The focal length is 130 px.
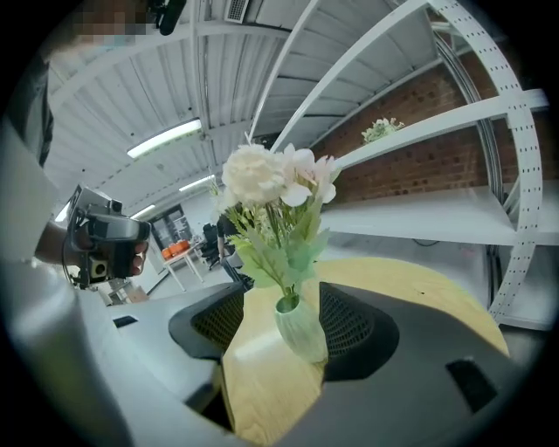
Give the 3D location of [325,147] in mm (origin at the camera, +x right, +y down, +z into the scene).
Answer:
(540, -891, 1404)

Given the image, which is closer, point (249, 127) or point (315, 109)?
point (315, 109)

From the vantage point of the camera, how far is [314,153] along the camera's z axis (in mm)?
1604

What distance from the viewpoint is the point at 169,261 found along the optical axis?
85.55 inches

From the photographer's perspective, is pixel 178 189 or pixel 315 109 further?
pixel 178 189

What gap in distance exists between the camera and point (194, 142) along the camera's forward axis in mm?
2376

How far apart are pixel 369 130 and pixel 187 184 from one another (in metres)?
4.86

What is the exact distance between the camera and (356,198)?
4.439 feet

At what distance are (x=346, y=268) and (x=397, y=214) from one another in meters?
0.64

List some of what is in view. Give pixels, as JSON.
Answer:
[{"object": "small pale green ribbed vase", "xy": [299, 331]}]

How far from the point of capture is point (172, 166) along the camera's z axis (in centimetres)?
273.2

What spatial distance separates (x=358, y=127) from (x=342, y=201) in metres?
0.86

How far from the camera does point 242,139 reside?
3.21 meters

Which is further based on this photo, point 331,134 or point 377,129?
point 331,134

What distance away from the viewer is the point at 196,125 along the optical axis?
4.926 ft

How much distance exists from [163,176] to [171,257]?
2315 millimetres

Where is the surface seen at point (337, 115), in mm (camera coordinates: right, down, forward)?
(506, -933, 919)

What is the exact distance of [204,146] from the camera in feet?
8.92
